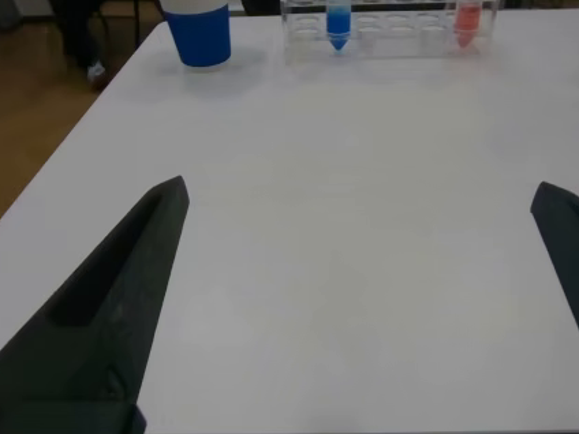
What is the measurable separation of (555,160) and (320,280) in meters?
0.231

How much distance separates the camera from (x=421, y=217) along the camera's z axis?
31.5 cm

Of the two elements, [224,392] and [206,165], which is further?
[206,165]

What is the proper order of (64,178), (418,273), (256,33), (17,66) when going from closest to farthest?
(418,273) < (64,178) < (256,33) < (17,66)

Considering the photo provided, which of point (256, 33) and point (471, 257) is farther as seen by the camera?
point (256, 33)

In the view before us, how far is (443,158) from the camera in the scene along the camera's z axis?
362 mm

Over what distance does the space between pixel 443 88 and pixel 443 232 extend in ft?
0.711

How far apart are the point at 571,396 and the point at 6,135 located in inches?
83.77

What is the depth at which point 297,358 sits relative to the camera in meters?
0.243

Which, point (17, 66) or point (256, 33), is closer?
point (256, 33)

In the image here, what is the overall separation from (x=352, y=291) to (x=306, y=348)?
4.8 cm

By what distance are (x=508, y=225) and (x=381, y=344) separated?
0.135 meters

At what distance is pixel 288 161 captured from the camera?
37.6cm

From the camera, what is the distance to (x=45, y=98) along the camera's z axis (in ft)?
6.798

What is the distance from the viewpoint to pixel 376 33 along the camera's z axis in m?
0.508

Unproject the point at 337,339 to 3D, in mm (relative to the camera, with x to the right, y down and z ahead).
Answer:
(28, 69, 250)

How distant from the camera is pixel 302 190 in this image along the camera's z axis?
347mm

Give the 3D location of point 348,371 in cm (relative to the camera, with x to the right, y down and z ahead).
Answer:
(3.2, 8.3, 23.4)

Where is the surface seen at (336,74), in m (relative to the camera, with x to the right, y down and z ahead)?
(0.054, -0.159, 0.487)

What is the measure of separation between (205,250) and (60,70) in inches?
94.23

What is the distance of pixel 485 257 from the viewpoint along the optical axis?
28.3 cm

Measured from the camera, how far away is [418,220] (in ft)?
1.026

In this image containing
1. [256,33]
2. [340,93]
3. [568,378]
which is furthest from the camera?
[256,33]
